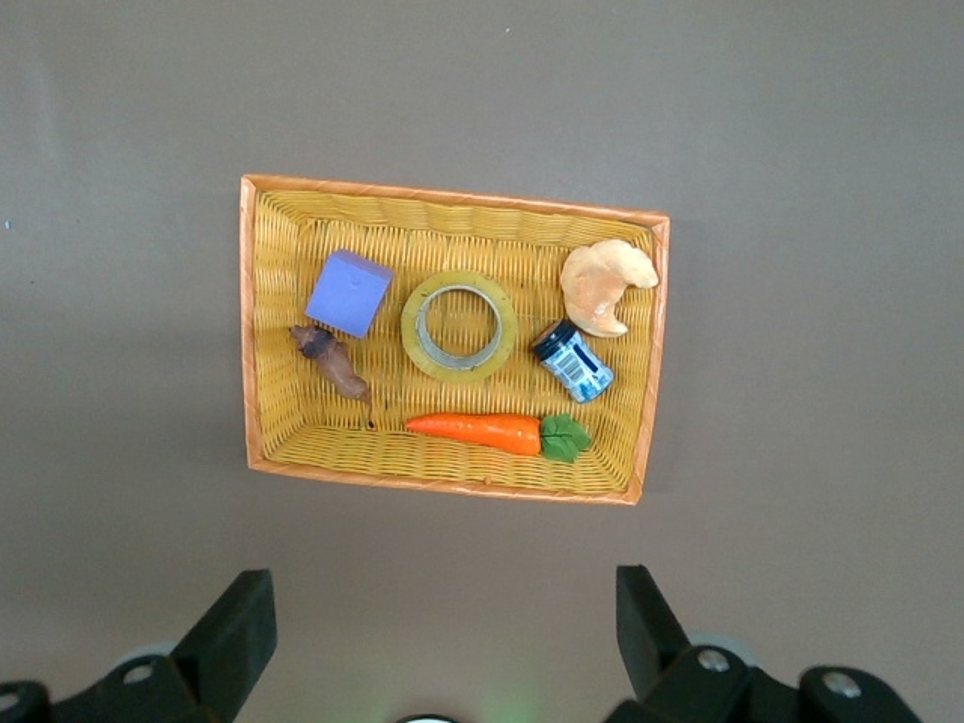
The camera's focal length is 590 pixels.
Operator: Which would you need a smaller bag to carry, the tape or the yellow-orange woven tray at (306, 433)?
Robot: The tape
Operator: If you resized a life-size image of the tape to match the actual dimensions of the yellow-orange woven tray at (306, 433), would you be shrinking it?
Robot: No
Operator: If the image were rotated by 180 degrees, would the carrot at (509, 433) lie to the left or right of the purple block at (353, 285)?
Robot: Left
Operator: Interpolating halfway from the carrot toward the purple block at (353, 285), is the new point to the left or right of where you started?
Robot: Left
